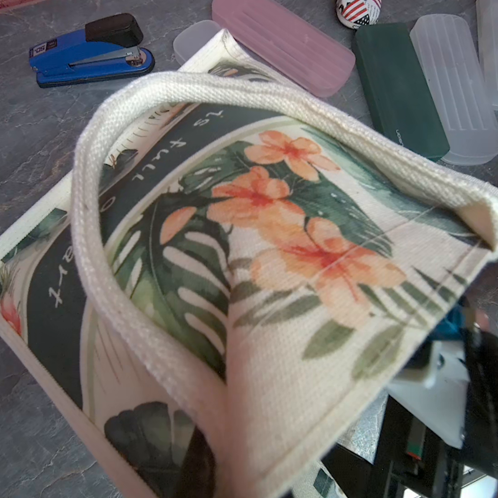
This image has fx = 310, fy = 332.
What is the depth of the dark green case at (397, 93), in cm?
39.9
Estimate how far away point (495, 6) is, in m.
0.436
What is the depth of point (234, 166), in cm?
13.5
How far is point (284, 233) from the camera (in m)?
0.104
